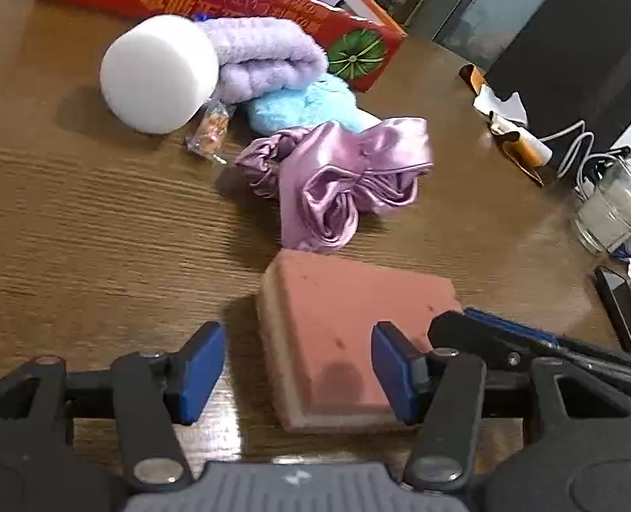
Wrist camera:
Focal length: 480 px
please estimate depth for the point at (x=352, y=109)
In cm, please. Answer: Around 31.8 cm
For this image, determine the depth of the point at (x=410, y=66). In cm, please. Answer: Around 62.1 cm
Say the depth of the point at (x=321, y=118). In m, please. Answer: Around 0.297 m
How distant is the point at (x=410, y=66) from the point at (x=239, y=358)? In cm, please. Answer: Around 55.5 cm
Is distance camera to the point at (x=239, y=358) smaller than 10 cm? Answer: No
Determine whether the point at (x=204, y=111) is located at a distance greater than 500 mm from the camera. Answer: No
